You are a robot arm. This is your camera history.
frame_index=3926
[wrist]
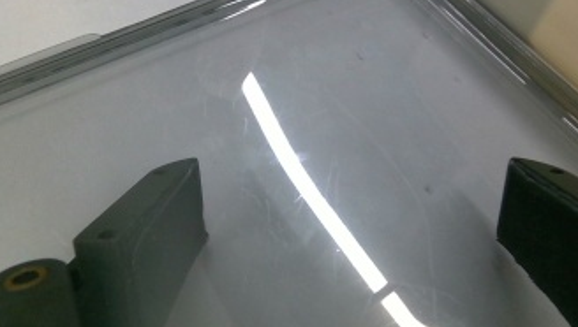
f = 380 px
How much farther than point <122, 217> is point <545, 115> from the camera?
approximately 55 mm

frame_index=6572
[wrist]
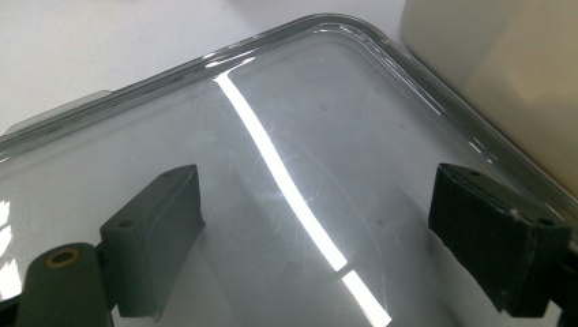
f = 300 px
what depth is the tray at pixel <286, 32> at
approximately 152 mm

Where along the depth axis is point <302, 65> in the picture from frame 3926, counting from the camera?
approximately 134 mm

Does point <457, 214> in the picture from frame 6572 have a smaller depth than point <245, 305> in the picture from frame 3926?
yep

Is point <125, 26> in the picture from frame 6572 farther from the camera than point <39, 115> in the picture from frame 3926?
yep

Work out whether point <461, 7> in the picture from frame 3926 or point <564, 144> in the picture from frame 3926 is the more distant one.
point <461, 7> in the picture from frame 3926

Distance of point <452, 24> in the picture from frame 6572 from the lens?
approximately 117 mm

